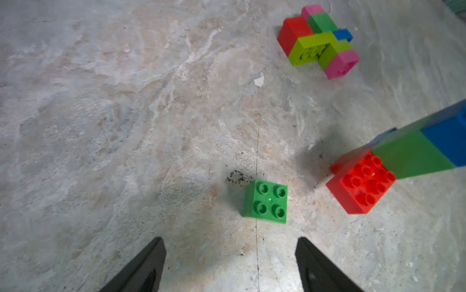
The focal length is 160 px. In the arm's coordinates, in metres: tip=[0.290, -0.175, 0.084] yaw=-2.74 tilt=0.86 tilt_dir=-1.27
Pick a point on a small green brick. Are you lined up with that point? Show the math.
Small green brick: pixel (338, 47)
Spot straight below the gripper: (221, 232)
Error right in the picture ≈ 0.171 m
Error up in the picture ≈ 0.234 m
Picture right, in the arm's axes = (cos(yaw), sin(yaw)) = (cos(-2.74), sin(-2.74)) = (-0.920, -0.391)
Picture up, in the arm's axes = (-sin(yaw), cos(yaw)) = (0.391, -0.920)
Move = error right × picture right + error up × picture up = 0.171 × (-0.920, -0.391) + 0.234 × (0.391, -0.920) = (-0.066, -0.282) m
Target = tip + move = (0.290, -0.175) + (-0.066, -0.282) = (0.224, -0.457) m
Length of the move = √((-0.066)² + (-0.282)²) = 0.290 m
Lined up (within 0.02 m)? 0.290 ≥ 0.02, so no
